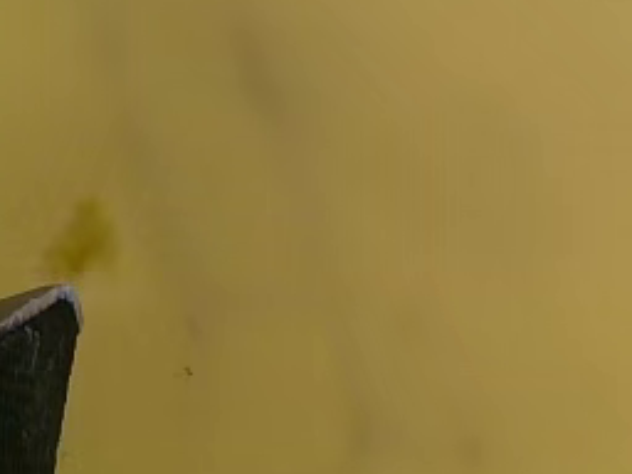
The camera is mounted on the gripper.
Let me know the depth of the point at column 336, row 391. I need it in centimeters. Answer: Somewhere near 18.6 cm.
The point at column 336, row 391 is how far from the point at column 35, row 267? I need it in centimeters. Answer: Roughly 6.1 cm in a straight line.
How far is the point at column 11, row 440 from where the picture was taken? I need it in centimeters. Answer: Roughly 8.3 cm.
Between the point at column 11, row 440 and the point at column 304, row 282, how far is it? I need it in centimeters. Answer: Around 11.6 cm, point to point.
Determine whether the point at column 35, row 267 is located at a distance greater than 26 cm from the camera. Answer: No.
The point at column 112, row 243 is how far from the camera? I need it in centimeters. Answer: I'd say 19.0 cm.
distance the point at column 112, row 243 and the point at column 396, row 319
I need it in centimeters. Answer: Approximately 5.8 cm.
